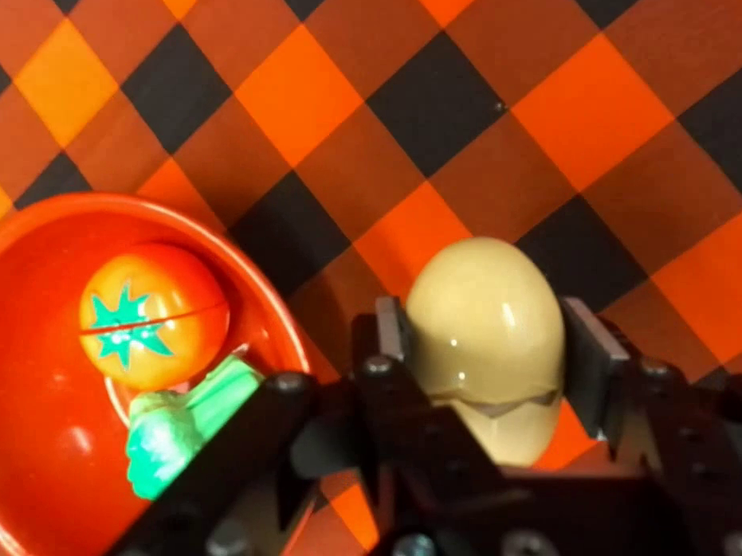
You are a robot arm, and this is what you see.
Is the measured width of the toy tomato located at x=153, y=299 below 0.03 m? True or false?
False
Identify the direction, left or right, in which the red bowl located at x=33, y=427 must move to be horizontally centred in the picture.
Right
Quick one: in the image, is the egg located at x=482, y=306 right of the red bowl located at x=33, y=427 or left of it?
Right
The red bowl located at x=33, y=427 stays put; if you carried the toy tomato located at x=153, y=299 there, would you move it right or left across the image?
Left
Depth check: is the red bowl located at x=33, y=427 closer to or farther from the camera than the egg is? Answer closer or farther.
Farther
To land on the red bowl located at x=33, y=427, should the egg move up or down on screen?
Down
